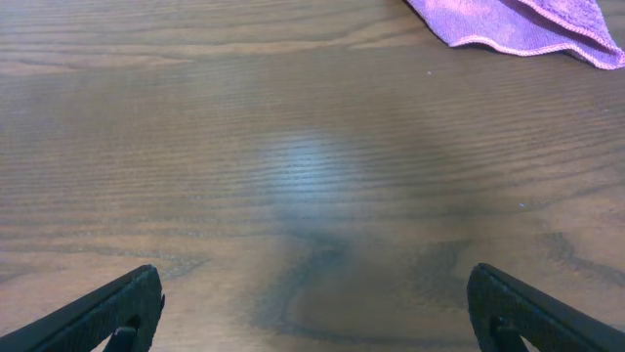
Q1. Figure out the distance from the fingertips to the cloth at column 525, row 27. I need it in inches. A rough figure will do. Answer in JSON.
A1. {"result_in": 12}

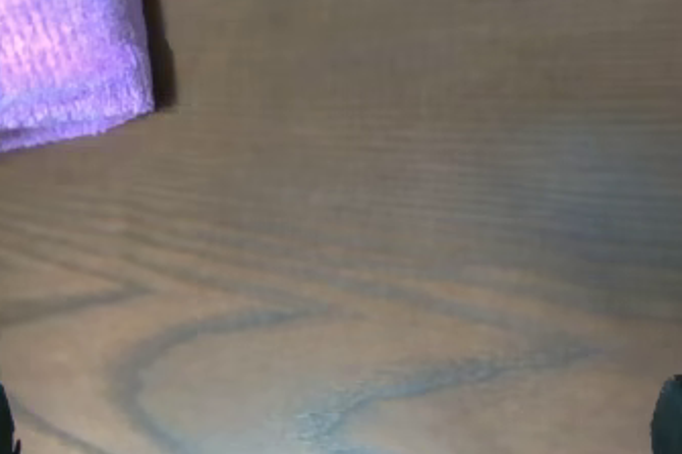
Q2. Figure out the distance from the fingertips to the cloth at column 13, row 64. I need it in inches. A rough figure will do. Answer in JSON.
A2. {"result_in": 13}

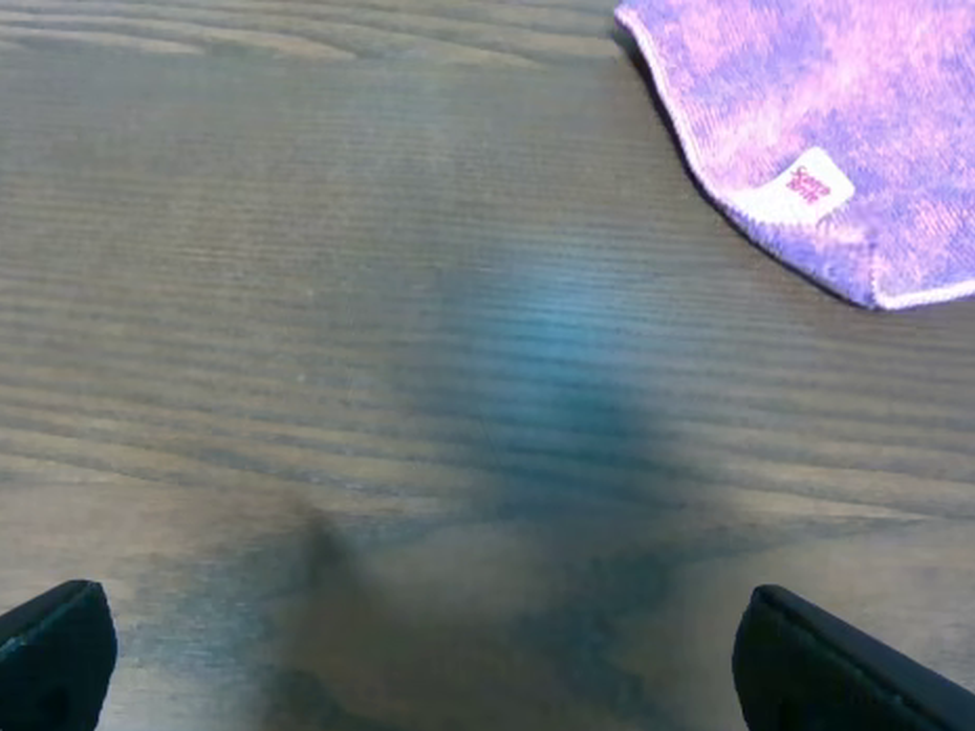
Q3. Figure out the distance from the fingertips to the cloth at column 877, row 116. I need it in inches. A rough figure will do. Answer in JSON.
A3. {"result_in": 10}

